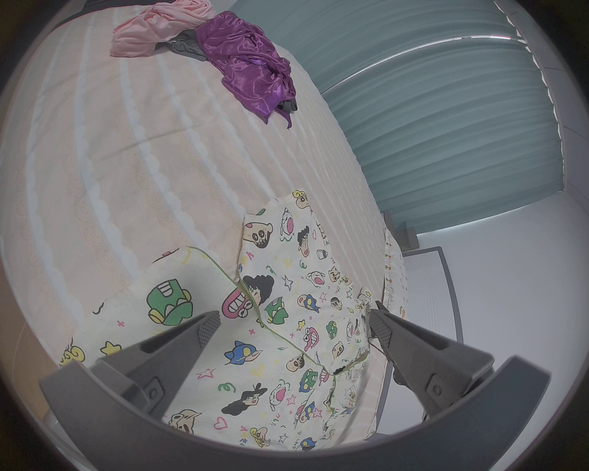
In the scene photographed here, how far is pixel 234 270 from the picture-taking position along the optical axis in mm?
199

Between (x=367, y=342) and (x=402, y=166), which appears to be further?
(x=402, y=166)

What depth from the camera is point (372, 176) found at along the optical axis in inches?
53.15

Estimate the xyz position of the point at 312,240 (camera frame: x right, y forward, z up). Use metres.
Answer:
(0.042, 0.344, -0.011)

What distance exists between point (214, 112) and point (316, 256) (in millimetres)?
356

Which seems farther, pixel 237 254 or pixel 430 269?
pixel 430 269

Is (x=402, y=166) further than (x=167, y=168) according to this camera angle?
Yes

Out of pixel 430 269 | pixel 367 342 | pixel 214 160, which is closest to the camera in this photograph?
pixel 214 160

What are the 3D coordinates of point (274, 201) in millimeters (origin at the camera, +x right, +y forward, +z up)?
(-33, 270, 59)

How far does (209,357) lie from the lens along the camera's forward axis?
0.454ft

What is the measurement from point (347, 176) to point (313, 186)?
0.397m

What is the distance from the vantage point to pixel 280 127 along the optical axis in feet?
1.220

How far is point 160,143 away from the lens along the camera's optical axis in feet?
0.495

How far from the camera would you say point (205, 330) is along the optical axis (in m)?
0.072

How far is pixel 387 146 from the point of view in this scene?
1127 millimetres

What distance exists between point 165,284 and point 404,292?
1.174 metres

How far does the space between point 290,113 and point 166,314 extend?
0.577 m

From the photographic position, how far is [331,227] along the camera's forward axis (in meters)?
0.440

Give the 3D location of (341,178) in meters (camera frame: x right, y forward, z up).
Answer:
(0.207, 0.639, 0.242)

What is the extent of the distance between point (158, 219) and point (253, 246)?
0.121 meters

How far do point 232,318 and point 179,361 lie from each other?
138 mm

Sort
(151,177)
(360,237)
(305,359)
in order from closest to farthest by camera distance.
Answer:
(151,177) < (305,359) < (360,237)

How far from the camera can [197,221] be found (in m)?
0.178
